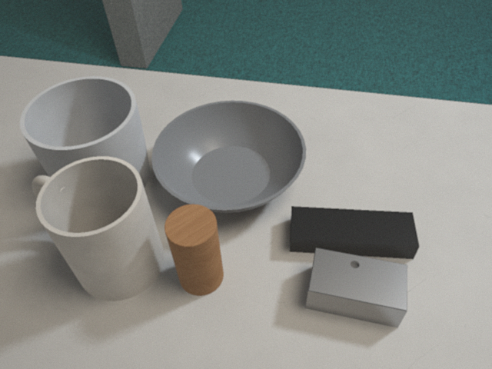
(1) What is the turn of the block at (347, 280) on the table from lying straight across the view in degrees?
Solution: 14 degrees
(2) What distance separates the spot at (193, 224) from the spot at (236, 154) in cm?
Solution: 15.3 centimeters
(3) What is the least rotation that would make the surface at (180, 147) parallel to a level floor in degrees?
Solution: 48 degrees
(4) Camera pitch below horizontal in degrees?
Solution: 49 degrees
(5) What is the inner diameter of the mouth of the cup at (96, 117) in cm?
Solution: 8.9 centimeters
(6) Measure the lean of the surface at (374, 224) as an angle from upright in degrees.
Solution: 90 degrees
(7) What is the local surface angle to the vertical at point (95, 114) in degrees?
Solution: 3 degrees
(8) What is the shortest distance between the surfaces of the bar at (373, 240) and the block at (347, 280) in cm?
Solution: 1.3 centimeters
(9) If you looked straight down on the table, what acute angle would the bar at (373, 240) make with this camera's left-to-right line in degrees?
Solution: 5 degrees
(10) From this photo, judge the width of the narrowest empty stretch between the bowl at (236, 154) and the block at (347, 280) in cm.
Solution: 5.4 centimeters
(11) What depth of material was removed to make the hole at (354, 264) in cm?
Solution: 0.4 centimeters
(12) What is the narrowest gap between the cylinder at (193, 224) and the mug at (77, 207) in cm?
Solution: 1.6 centimeters
